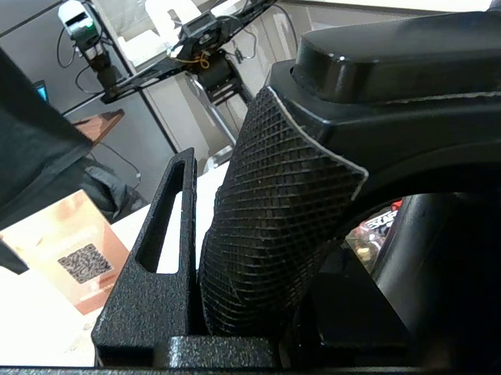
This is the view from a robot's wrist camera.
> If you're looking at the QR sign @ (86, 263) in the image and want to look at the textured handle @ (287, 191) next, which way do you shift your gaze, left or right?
right
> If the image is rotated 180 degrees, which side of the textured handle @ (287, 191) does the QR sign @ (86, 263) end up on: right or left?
right
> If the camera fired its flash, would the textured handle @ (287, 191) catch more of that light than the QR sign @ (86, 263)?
yes
